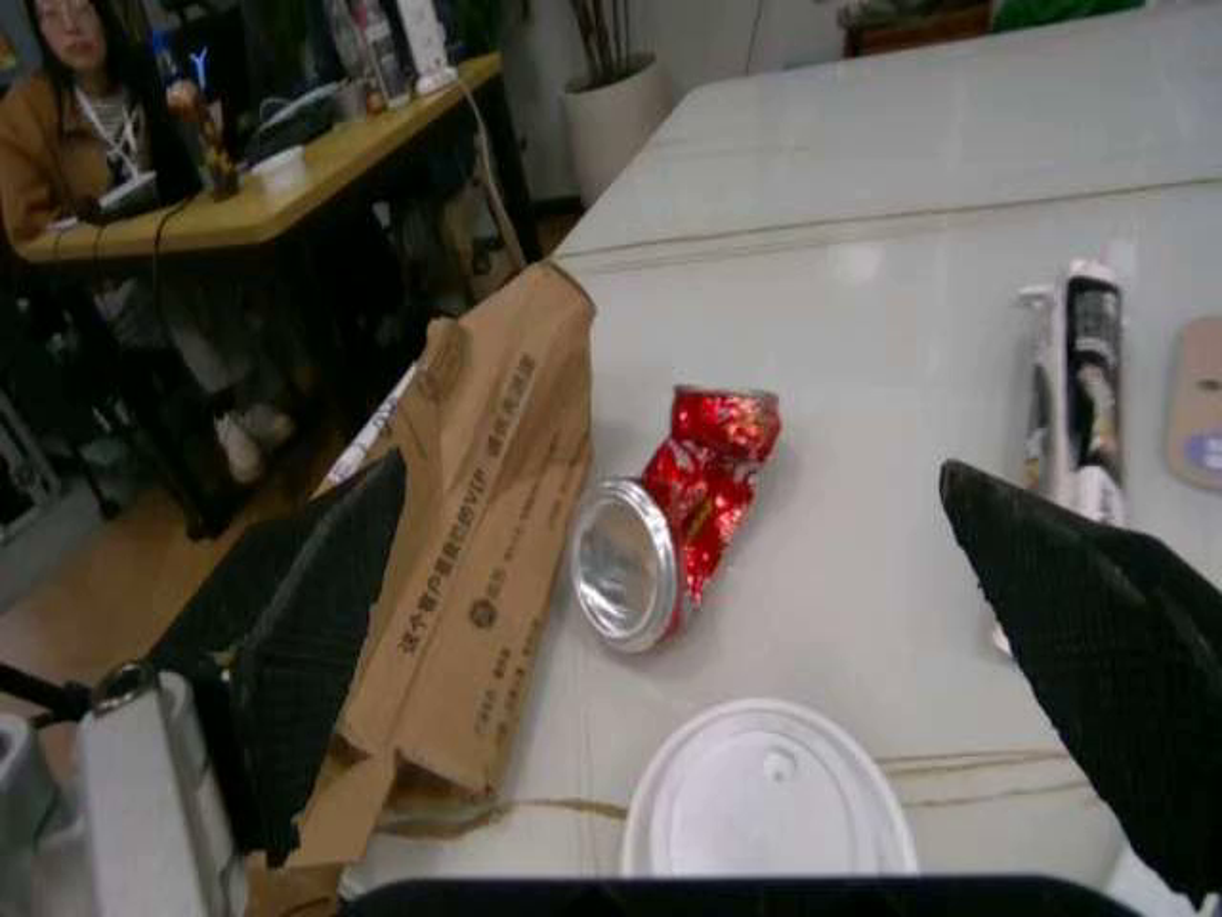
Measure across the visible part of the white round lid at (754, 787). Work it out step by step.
True size ≈ 8.3 cm
Opposite edges: (636, 787), (892, 787)
Size in the image = 892 − 636 = 256 px
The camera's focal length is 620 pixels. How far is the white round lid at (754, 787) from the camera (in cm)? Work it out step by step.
Depth = focal length × true size / size in the image = 620 × 8.3 / 256 = 20.1 cm
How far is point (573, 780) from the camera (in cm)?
23.9
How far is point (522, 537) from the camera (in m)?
0.303
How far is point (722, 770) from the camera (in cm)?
20.7
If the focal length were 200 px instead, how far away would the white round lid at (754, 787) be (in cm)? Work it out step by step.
Depth = focal length × true size / size in the image = 200 × 8.3 / 256 = 6.5 cm
